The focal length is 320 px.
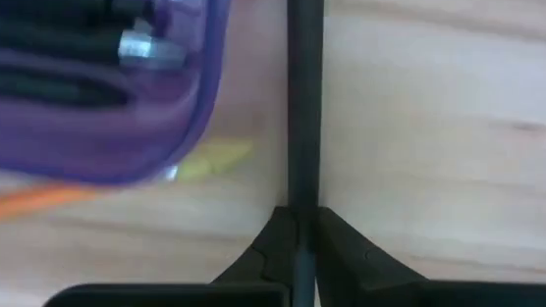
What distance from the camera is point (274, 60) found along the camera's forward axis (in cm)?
8.9

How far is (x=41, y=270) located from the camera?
102 mm

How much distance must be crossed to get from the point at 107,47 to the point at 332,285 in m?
0.084

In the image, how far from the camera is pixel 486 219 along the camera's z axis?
0.105 m

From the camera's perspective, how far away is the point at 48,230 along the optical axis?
99mm

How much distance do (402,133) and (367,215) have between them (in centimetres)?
2.8

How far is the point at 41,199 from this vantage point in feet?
0.315

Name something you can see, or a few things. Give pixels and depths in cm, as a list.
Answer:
- slim black pen [304, 103]: 9.2 cm

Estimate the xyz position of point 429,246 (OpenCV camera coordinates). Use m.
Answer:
(0.053, 0.032, 0.107)

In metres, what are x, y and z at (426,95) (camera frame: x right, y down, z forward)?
(0.045, -0.017, 0.094)

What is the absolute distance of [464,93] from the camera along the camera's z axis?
9.4 cm

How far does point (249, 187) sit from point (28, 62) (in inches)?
2.74

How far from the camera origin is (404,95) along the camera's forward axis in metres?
0.094

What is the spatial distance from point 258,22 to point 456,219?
8.8 centimetres

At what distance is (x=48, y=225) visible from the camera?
0.099 meters
